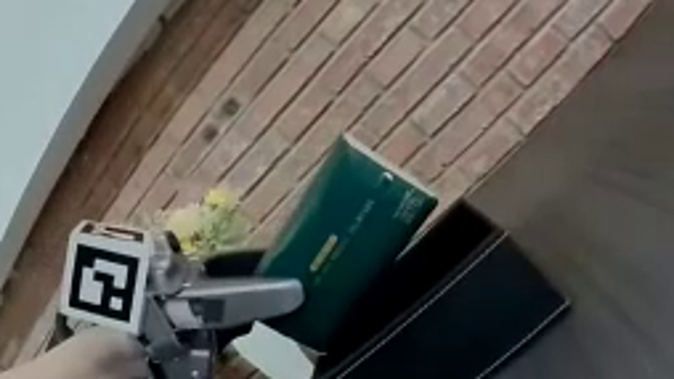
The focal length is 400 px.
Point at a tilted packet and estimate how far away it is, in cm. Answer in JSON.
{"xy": [346, 226], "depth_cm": 28.3}
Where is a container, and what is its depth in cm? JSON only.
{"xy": [444, 314], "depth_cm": 27.8}
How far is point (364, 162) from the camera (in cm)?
27.0
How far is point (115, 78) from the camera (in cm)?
74.5
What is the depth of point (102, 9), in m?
0.643
